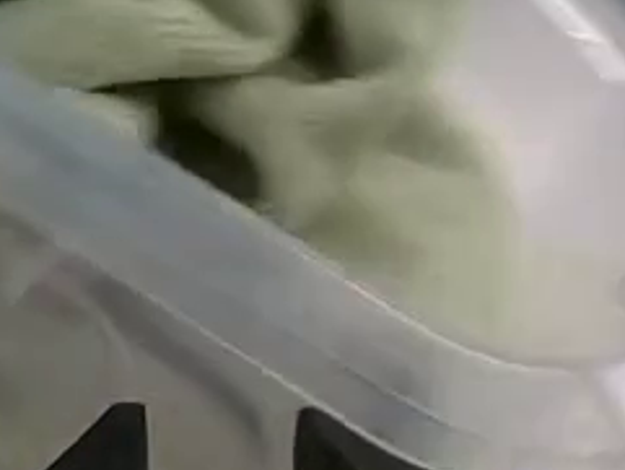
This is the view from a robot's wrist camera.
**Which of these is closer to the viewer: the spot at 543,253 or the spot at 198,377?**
The spot at 198,377.

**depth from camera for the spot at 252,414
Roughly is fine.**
25 centimetres.

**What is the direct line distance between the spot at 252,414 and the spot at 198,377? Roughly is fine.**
2 centimetres.

